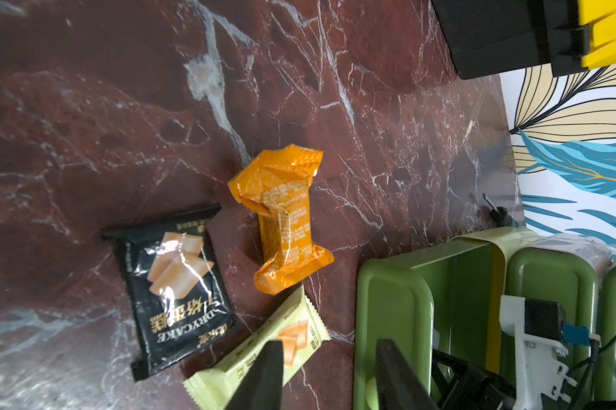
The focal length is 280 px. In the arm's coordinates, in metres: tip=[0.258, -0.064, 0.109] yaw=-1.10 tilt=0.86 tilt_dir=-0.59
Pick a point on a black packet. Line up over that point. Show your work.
Black packet: pixel (183, 315)
Going straight down, the gripper lands at: (222, 282)
Gap right in the picture: about -0.020 m
Gap up in the picture: about -0.010 m
Picture right, in the arm's axes = (cos(yaw), sin(yaw)) = (cos(-1.10), sin(-1.10)) = (0.454, -0.891)
Picture up, in the arm's axes = (-sin(yaw), cos(yaw)) = (0.891, 0.454)
Move = gap right * picture right + gap up * picture up = -0.020 * (0.454, -0.891) + (-0.010) * (0.891, 0.454) = (-0.018, 0.013) m
Target = tip + move = (0.258, -0.064) + (-0.018, 0.013) = (0.240, -0.051) m
Distance to move = sqrt((-0.018)^2 + 0.013^2) = 0.022 m
Lined up already (within 0.02 m)? 0.022 >= 0.02, so no
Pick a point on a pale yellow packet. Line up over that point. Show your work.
Pale yellow packet: pixel (211, 386)
Going straight down, the gripper lands at: (222, 282)
Gap right in the picture: about -0.006 m
Gap up in the picture: about -0.056 m
Picture right, in the arm's axes = (cos(yaw), sin(yaw)) = (cos(-1.10), sin(-1.10)) = (0.454, -0.891)
Picture up, in the arm's axes = (-sin(yaw), cos(yaw)) = (0.891, 0.454)
Move = gap right * picture right + gap up * picture up = -0.006 * (0.454, -0.891) + (-0.056) * (0.891, 0.454) = (-0.053, -0.020) m
Target = tip + move = (0.258, -0.064) + (-0.053, -0.020) = (0.205, -0.084) m
Distance to move = sqrt((-0.053)^2 + (-0.020)^2) = 0.057 m
Lined up already (within 0.02 m)? 0.057 >= 0.02, so no
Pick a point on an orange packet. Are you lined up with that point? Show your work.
Orange packet: pixel (270, 187)
Going straight down, the gripper lands at: (222, 282)
Gap right in the picture: about 0.028 m
Gap up in the picture: about 0.050 m
Picture right, in the arm's axes = (cos(yaw), sin(yaw)) = (cos(-1.10), sin(-1.10)) = (0.454, -0.891)
Picture up, in the arm's axes = (-sin(yaw), cos(yaw)) = (0.891, 0.454)
Move = gap right * picture right + gap up * picture up = 0.028 * (0.454, -0.891) + 0.050 * (0.891, 0.454) = (0.057, -0.002) m
Target = tip + move = (0.258, -0.064) + (0.057, -0.002) = (0.315, -0.066) m
Distance to move = sqrt(0.057^2 + (-0.002)^2) = 0.057 m
Lined up (within 0.02 m)? 0.057 >= 0.02, so no
